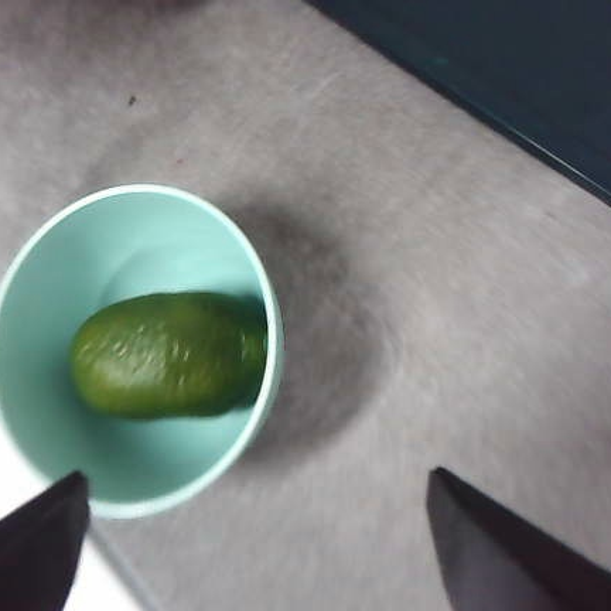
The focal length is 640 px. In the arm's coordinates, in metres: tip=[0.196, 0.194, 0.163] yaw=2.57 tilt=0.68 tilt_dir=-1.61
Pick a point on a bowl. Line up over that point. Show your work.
Bowl: pixel (142, 239)
Spot straight below the gripper: (387, 480)
Error right in the image ≈ -0.093 m
Error up in the image ≈ 0.097 m
Image right, in the arm's axes = (cos(yaw), sin(yaw)) = (cos(2.57), sin(2.57)) = (-0.841, 0.541)
Image up, in the arm's axes = (-sin(yaw), cos(yaw)) = (-0.541, -0.841)
Move = error right × image right + error up × image up = -0.093 × (-0.841, 0.541) + 0.097 × (-0.541, -0.841) = (0.026, -0.132) m
Target = tip + move = (0.196, 0.194) + (0.026, -0.132) = (0.222, 0.062) m
Distance to move = √(0.026² + (-0.132)²) = 0.135 m
Lined up before the move (within 0.02 m)? 0.135 ≥ 0.02, so no
